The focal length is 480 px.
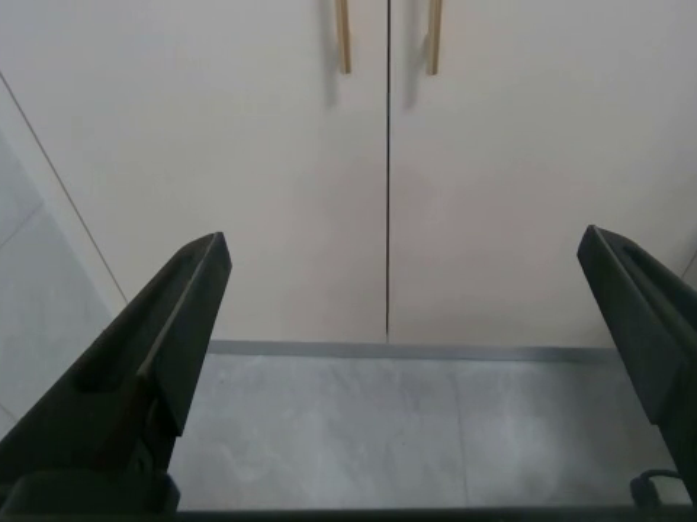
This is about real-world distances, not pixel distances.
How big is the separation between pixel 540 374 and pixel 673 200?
0.386 metres

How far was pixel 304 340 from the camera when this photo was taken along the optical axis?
73.9cm

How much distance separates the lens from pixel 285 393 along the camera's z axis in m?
0.807

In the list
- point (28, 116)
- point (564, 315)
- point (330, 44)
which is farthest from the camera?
point (564, 315)

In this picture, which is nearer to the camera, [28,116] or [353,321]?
[28,116]

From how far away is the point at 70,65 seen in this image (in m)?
0.472

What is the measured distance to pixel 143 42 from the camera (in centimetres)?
44.9

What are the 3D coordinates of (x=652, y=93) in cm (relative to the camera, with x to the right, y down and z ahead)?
(29.1, -16.1, 43.2)

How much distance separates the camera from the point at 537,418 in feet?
2.400

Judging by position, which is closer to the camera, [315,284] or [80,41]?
[80,41]

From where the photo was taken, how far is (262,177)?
54.1 centimetres

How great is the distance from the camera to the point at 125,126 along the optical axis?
51.2cm

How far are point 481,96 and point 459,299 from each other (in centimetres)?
29.4

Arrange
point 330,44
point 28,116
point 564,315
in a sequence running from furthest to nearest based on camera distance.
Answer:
point 564,315 → point 28,116 → point 330,44

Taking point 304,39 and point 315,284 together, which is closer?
point 304,39

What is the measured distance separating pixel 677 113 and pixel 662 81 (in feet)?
0.135

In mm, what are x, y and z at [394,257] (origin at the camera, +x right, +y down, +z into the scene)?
(59, -4, 607)

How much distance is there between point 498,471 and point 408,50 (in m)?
0.594

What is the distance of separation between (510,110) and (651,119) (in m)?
0.140

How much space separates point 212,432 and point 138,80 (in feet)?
1.774

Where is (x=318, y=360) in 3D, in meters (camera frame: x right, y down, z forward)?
(-0.054, 0.181, 0.851)

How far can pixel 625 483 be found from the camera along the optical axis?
65.8 centimetres

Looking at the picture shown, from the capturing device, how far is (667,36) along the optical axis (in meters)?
0.398
